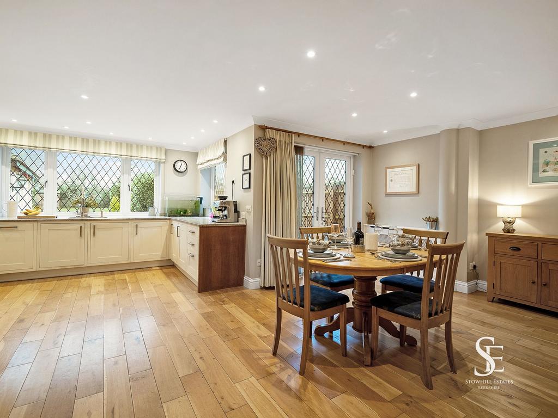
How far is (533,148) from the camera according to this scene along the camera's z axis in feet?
11.6

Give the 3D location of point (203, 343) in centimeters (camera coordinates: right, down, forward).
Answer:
(-64, 114, 236)

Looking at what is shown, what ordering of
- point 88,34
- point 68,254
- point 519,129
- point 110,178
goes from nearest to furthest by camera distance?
point 88,34
point 519,129
point 68,254
point 110,178

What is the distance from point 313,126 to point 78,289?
13.1ft

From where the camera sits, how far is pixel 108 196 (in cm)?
518

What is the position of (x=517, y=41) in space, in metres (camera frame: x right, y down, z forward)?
(1.73, -1.21, 2.01)

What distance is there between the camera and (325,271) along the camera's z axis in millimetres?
2014

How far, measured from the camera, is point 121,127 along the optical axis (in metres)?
4.34

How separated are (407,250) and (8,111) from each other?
16.6ft

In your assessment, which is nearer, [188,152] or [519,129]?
[519,129]

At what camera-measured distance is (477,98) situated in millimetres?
3043

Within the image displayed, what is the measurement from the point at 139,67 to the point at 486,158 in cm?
448

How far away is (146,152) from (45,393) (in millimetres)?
4439

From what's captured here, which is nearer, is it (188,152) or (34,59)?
(34,59)

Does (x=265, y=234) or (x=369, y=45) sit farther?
(x=265, y=234)

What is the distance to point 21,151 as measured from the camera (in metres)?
4.57

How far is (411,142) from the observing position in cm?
461

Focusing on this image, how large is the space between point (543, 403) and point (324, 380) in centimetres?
130

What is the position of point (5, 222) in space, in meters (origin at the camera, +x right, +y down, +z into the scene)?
(-3.86, 0.19, 3.92)

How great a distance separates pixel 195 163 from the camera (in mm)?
6008

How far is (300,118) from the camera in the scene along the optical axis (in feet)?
12.6

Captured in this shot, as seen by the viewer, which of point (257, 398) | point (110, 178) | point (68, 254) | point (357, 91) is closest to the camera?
point (257, 398)

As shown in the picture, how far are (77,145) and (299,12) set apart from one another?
4.72 meters
